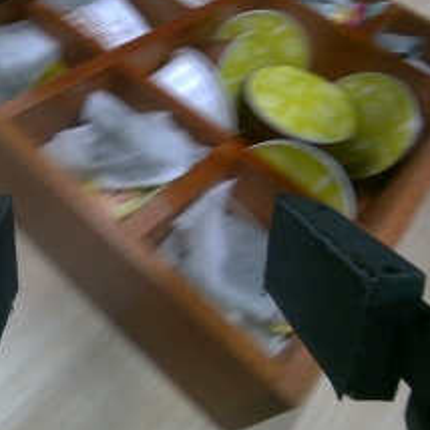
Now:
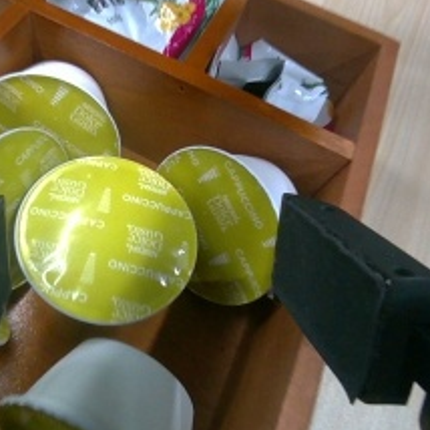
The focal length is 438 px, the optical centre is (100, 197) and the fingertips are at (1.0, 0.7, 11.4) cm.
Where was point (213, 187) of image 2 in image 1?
[368, 97]
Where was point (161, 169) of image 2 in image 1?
[336, 83]
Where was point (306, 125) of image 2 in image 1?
out of view
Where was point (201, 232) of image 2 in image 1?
[358, 119]
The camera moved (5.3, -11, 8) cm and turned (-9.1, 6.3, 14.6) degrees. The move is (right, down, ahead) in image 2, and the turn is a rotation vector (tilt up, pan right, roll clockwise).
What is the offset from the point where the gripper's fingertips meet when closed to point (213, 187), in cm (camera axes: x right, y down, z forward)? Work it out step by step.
Match in image 1: (368, 97)
Lens distortion: small
Corrected for the turn = (368, 97) rotated by (9.1, -6.3, -14.6) degrees = (278, -31)
Shift in y = -31 - 187 = -218 px
Pixels from centre = -31 - 197 = -228 px
Depth = (focal length · move down - pixels from centre · move ahead) / shift = (438 · (-11) - (-228) · 8) / (-218) = (-4818 - (-1824)) / (-218) = -2994 / (-218) = 13.7 cm
Right of the camera = (x - centre x) · depth / focal length = (213 - 100) · 13.7 / 438 = 3.5 cm
Down from the camera = (y - centre y) · depth / focal length = (187 - 197) · 13.7 / 438 = -0.3 cm
Offset = (right, down, depth) - fingertips = (3.5, -0.3, 13.7) - (1.0, 0.7, 11.4) = (2.5, -1.0, 2.3) cm
Would closing now pinch that exact spot? no
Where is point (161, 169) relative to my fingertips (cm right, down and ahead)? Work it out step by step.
Match in image 1: (336, 83)
Lens distortion: small
Corrected for the turn = (336, 83) rotated by (9.1, -6.3, -14.6) degrees = (246, -39)
Shift in y = -39 - 169 = -208 px
Pixels from centre = -39 - 197 = -236 px
Depth = (focal length · move down - pixels from centre · move ahead) / shift = (438 · (-11) - (-236) · 8) / (-208) = (-4818 - (-1888)) / (-208) = -2930 / (-208) = 14.1 cm
Right of the camera = (x - centre x) · depth / focal length = (161 - 100) · 14.1 / 438 = 2.0 cm
Down from the camera = (y - centre y) · depth / focal length = (169 - 197) · 14.1 / 438 = -0.9 cm
Offset = (right, down, depth) - fingertips = (2.0, -0.9, 14.1) - (1.0, 0.7, 11.4) = (1.0, -1.6, 2.7) cm
Would closing now pinch that exact spot? no
